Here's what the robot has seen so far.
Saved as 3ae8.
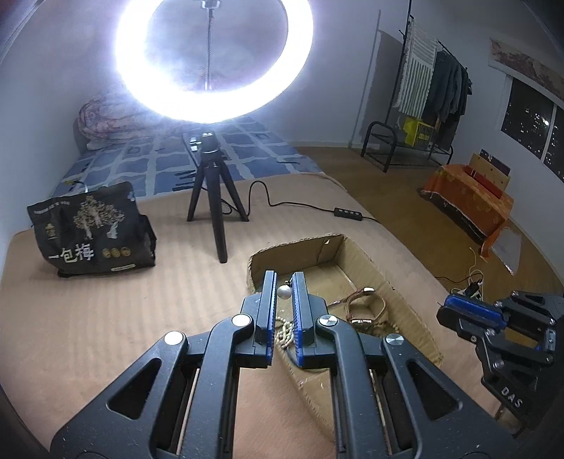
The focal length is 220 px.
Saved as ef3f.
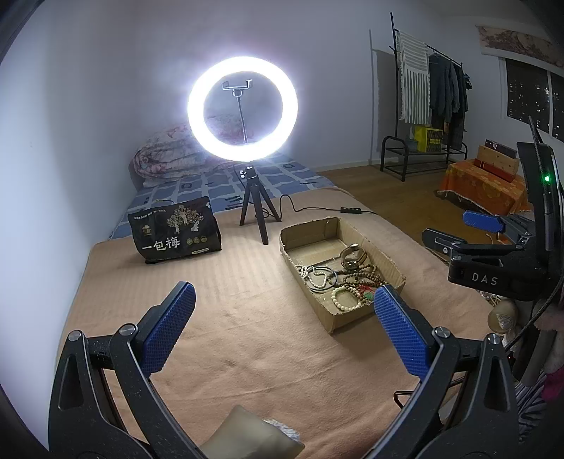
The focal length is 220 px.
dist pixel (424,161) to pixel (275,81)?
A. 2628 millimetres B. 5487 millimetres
A.
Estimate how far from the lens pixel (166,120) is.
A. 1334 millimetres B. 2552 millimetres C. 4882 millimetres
A.
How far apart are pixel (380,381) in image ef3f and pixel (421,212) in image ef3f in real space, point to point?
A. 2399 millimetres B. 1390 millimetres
B.
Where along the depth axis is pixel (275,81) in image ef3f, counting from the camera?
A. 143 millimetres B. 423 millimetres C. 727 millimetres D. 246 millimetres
B.
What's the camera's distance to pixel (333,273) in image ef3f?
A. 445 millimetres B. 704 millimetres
A.
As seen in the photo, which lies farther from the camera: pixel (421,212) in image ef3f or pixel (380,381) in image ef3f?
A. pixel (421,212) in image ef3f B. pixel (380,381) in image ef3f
A.
